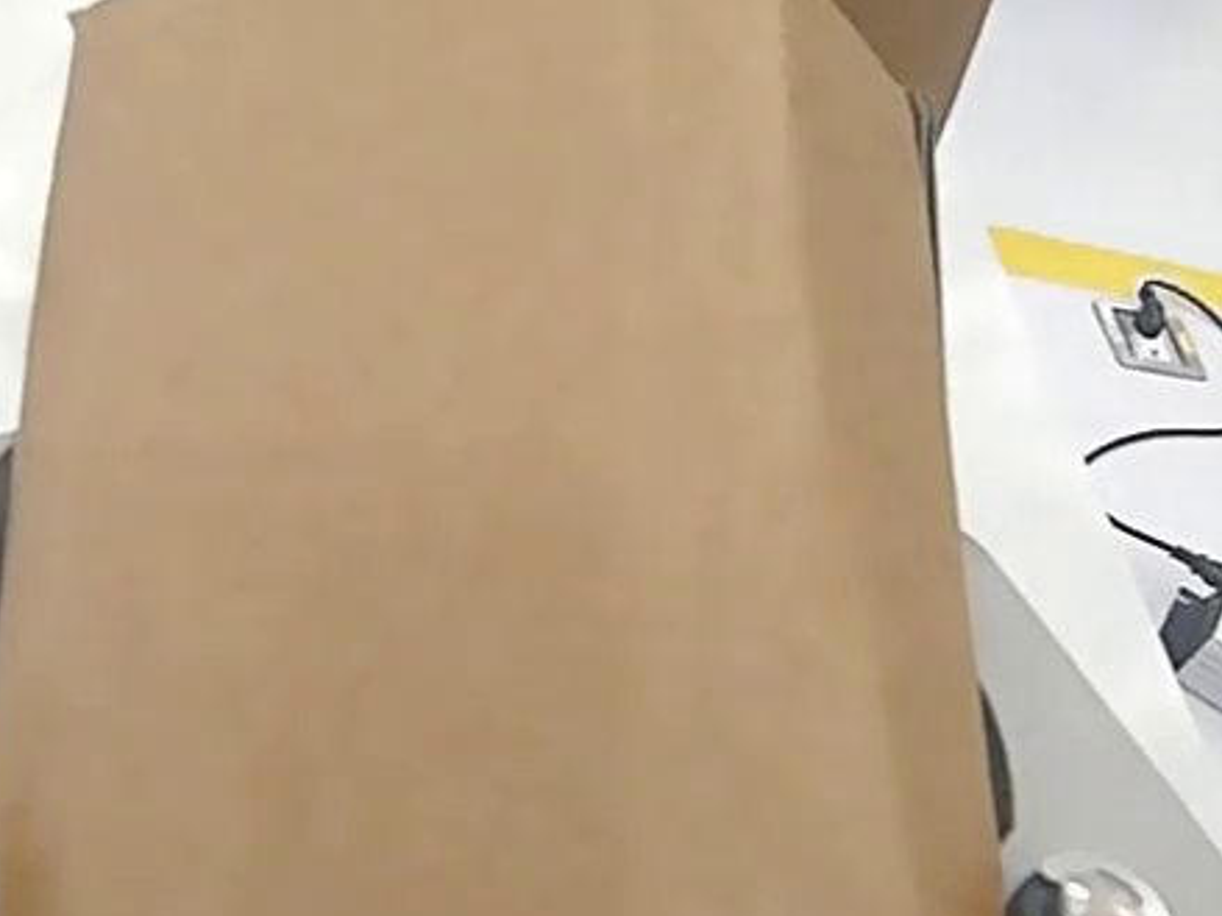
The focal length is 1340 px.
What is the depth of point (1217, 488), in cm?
149.2
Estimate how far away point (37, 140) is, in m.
0.40
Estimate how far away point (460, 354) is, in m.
0.10
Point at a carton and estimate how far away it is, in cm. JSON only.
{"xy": [488, 513], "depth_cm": 9.2}
